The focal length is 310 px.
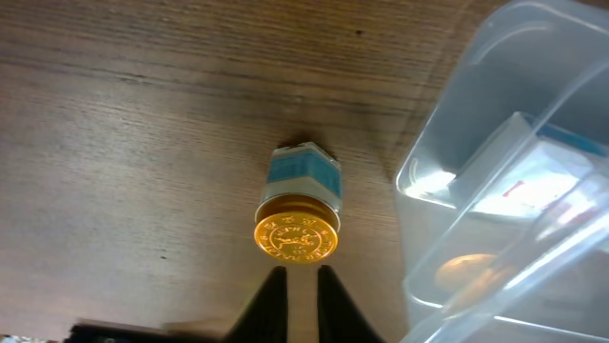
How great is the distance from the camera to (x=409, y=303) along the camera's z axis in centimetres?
27.2

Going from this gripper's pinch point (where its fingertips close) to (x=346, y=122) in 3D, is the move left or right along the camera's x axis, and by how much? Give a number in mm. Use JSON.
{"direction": "right", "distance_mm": 22}

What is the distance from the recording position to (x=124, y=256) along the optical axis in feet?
0.835

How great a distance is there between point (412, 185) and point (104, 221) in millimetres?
218

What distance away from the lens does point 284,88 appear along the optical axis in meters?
0.149

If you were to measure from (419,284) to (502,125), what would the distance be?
15.0 centimetres

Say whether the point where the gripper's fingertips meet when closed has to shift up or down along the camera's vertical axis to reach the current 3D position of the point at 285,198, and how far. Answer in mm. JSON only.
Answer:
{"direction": "up", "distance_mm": 22}

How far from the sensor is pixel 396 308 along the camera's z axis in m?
0.280

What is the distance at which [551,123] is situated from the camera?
151 mm

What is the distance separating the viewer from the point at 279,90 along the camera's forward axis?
5.93 inches

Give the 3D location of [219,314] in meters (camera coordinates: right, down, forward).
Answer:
(-0.087, 0.144, 0.311)

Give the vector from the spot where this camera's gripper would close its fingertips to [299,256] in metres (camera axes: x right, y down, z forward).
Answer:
(-0.002, 0.007, 0.054)

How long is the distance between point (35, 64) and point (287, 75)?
0.408ft

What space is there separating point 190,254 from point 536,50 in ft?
0.826

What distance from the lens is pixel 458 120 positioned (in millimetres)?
154

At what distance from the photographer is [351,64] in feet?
0.459

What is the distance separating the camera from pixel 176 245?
0.783 feet

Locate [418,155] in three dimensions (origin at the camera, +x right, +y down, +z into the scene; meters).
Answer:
(0.062, -0.009, 0.170)

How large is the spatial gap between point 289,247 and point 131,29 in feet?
0.398

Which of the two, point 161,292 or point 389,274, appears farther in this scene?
point 161,292

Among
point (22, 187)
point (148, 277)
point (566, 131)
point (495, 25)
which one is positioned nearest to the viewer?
point (495, 25)

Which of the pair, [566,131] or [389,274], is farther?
[389,274]

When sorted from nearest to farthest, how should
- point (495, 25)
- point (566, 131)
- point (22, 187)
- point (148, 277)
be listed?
point (495, 25)
point (566, 131)
point (22, 187)
point (148, 277)

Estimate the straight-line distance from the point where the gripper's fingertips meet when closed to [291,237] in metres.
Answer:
0.046

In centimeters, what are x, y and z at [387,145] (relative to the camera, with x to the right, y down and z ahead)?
(4.4, -1.5, 16.7)

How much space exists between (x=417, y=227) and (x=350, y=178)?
62 millimetres
